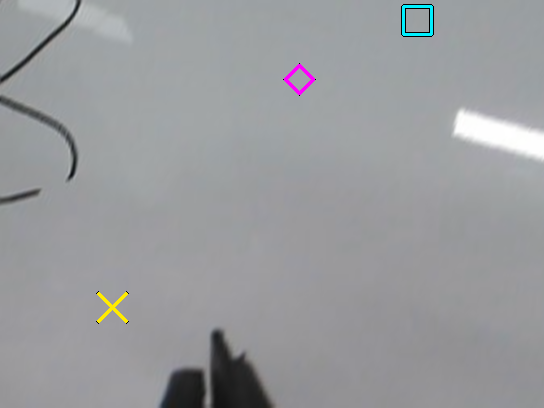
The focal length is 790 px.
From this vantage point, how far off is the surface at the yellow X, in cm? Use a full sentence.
Looking through the camera, the surface at the yellow X is about 38.0 centimetres away.
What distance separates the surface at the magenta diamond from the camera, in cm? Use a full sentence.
The camera's distance to the surface at the magenta diamond comes out to 35.3 centimetres.
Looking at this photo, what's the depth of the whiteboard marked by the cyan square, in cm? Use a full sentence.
The whiteboard marked by the cyan square lies at roughly 33.8 centimetres from the camera.
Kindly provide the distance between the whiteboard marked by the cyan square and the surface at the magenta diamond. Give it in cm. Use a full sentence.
Measured point to point, the whiteboard marked by the cyan square and the surface at the magenta diamond are 5.4 centimetres apart.
